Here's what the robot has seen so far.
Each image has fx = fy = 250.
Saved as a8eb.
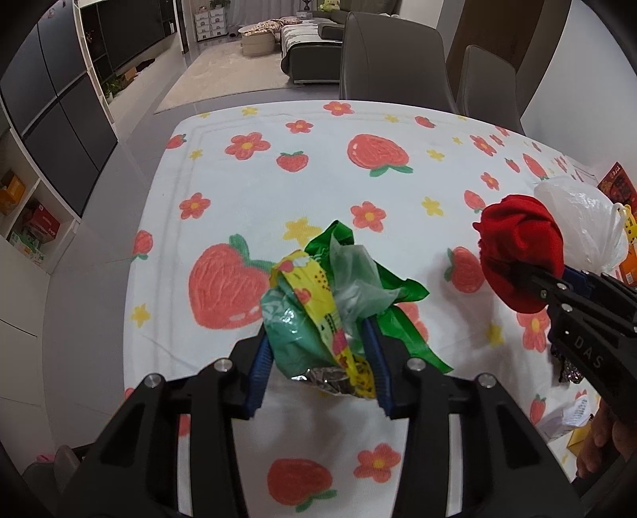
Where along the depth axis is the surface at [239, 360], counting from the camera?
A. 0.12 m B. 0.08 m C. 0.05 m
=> B
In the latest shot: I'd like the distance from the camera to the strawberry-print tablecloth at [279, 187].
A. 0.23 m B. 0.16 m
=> A
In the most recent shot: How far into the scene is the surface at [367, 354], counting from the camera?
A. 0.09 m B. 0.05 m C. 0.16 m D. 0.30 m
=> A
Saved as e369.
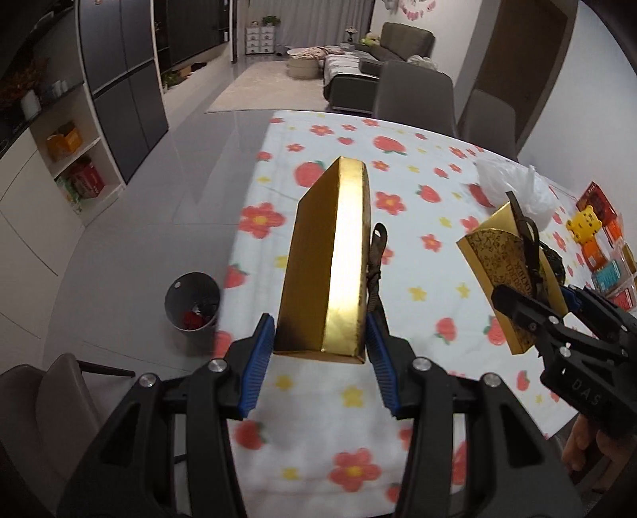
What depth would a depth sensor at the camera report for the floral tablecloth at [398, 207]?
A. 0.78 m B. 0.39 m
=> B
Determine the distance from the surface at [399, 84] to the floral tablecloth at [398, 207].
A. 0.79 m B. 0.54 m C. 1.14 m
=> A
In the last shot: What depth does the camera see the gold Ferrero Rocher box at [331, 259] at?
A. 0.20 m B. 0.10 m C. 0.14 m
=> B
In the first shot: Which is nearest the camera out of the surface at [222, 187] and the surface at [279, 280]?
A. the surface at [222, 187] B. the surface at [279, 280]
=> B
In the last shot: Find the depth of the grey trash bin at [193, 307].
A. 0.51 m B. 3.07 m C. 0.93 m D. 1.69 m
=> C
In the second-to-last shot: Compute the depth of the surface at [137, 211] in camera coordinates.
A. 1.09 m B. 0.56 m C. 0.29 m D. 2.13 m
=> A
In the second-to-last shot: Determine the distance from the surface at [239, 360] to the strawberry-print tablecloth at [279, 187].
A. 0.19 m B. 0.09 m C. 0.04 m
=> A
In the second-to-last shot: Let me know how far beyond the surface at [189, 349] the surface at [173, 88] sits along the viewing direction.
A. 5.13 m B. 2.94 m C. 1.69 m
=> C
